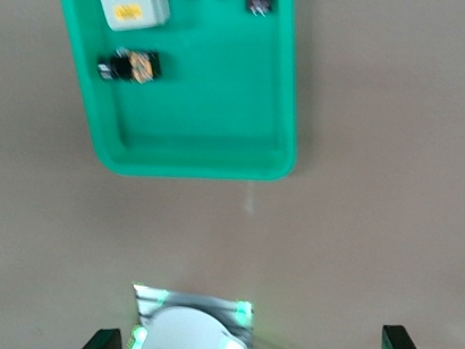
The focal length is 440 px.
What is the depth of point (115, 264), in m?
0.69
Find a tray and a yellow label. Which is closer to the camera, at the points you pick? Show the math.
Tray: pixel (217, 118), depth ≈ 56.2 cm
Yellow label: pixel (126, 11), depth ≈ 46.7 cm
Compare the depths: 46.7 < 56.2
Closer: yellow label
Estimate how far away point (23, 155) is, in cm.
62.6
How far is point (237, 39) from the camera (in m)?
0.52
